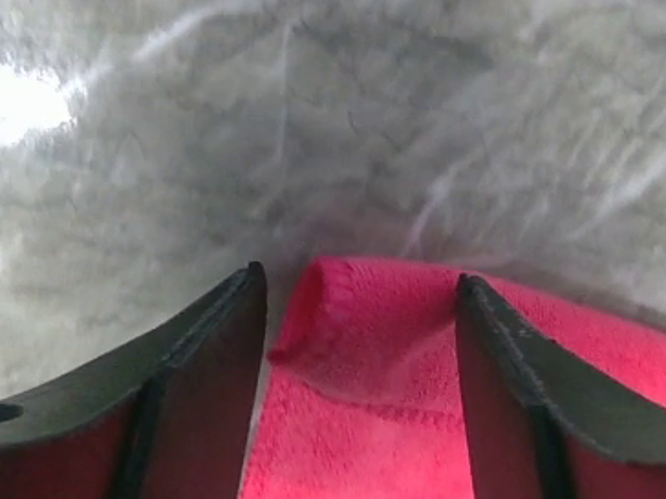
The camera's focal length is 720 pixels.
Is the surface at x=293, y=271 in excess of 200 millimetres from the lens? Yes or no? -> No
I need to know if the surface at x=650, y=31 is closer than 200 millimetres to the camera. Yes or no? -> Yes
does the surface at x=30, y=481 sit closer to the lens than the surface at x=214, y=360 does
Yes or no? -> Yes
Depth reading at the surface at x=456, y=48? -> 138 millimetres
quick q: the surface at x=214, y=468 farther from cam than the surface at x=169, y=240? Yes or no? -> No
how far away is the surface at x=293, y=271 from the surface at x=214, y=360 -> 48 millimetres
